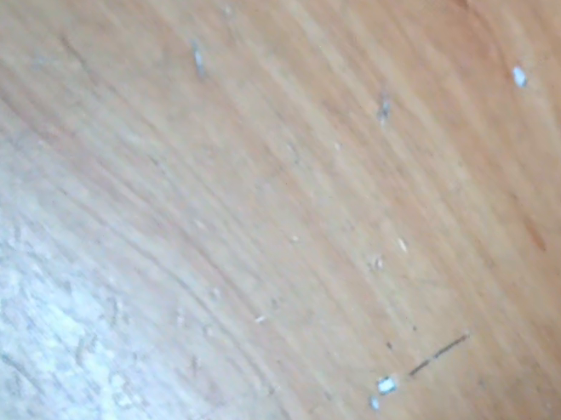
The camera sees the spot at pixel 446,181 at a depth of 9 cm.
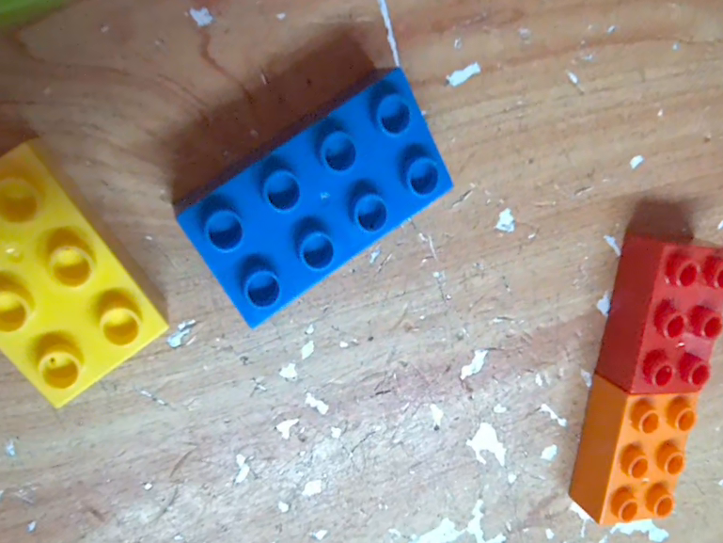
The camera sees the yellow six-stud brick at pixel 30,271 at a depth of 14 cm.
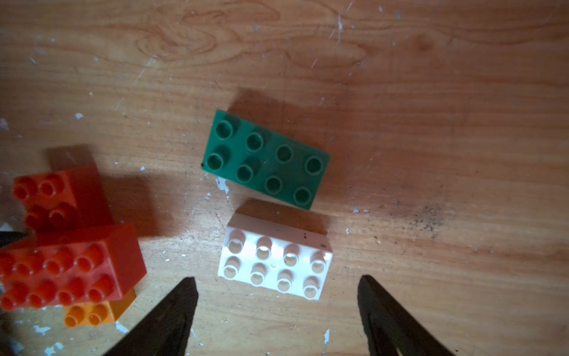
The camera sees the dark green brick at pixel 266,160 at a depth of 11 cm.
